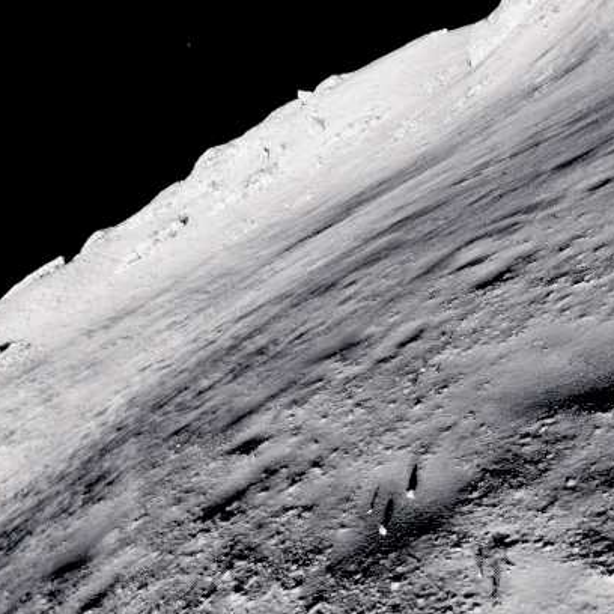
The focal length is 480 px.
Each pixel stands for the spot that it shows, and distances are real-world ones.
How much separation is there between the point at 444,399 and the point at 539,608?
2082 millimetres

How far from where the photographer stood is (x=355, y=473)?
13.3 feet

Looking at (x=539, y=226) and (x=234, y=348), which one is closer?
(x=539, y=226)

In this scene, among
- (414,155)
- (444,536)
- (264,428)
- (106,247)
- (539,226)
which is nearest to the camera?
(444,536)

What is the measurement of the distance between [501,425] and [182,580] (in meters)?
2.78

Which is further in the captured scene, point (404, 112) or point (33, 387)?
point (404, 112)

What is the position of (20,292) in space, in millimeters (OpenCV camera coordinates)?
(-46188, -2669, 76416)

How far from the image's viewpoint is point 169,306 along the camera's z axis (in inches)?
1661

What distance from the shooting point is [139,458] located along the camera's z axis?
865 cm

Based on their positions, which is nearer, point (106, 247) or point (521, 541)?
point (521, 541)

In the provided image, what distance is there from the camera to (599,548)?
2.41 m

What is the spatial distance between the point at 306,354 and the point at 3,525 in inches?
477

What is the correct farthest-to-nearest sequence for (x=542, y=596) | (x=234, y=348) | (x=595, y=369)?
(x=234, y=348), (x=595, y=369), (x=542, y=596)

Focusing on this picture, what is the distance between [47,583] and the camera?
5.71 meters

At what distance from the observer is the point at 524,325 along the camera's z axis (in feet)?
15.5

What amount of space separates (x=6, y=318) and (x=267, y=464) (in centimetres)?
7683

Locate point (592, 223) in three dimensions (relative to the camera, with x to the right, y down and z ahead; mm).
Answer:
(3559, -1077, 6039)

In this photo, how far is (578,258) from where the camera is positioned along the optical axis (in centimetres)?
538

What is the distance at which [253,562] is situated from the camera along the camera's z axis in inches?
147

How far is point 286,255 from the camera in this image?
28534 millimetres

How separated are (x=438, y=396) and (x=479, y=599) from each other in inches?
80.8

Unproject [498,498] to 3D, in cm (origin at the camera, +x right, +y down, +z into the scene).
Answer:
(112, 110, 297)

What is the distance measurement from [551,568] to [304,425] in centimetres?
326
